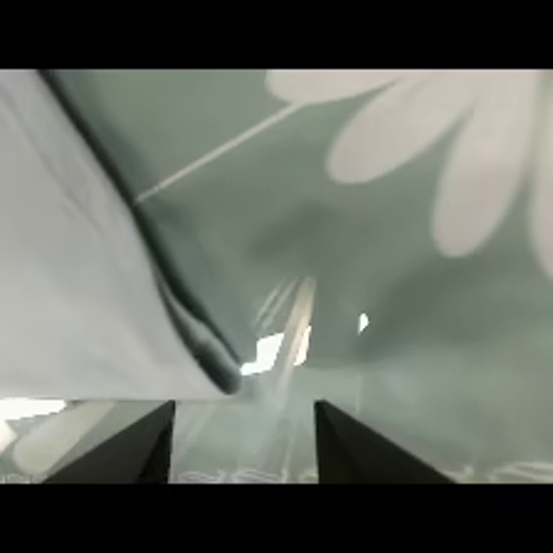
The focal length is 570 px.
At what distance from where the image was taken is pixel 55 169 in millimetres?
179

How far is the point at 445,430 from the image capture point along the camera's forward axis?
7.38 inches

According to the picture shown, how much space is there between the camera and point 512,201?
0.128 metres

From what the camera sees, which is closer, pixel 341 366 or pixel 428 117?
pixel 428 117

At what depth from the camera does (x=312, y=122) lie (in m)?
0.135

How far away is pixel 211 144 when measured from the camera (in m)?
0.151

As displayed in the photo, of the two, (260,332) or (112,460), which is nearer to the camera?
(112,460)

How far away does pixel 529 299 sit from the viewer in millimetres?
142

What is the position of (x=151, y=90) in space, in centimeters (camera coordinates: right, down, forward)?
(-2.3, -5.7, 14.8)

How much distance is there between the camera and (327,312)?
6.85 inches

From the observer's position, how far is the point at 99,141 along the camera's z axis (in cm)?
16.7

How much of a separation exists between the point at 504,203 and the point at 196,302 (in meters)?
0.104

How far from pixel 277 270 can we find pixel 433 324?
0.047m

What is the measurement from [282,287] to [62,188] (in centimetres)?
7.8

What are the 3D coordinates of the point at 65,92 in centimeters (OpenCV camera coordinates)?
(-4.9, -6.1, 16.0)

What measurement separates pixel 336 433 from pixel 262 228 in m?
0.064

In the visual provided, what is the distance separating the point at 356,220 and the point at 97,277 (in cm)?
10.1

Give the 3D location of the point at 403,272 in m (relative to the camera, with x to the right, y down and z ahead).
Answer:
(0.044, -0.009, 0.153)

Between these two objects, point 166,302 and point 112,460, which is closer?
point 112,460

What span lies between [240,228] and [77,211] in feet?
0.191

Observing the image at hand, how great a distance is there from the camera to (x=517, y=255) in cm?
13.6
